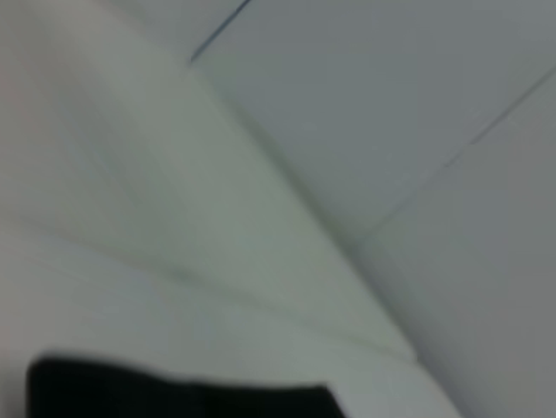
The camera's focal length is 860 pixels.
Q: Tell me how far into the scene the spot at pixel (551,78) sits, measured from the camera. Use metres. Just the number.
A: 0.92
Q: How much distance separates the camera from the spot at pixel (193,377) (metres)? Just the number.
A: 0.48
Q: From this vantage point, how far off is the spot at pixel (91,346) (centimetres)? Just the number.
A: 42
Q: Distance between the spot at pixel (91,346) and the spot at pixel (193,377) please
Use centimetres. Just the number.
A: 8
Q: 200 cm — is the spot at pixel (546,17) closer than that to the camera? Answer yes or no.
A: Yes
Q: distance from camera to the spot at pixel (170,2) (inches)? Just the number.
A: 42
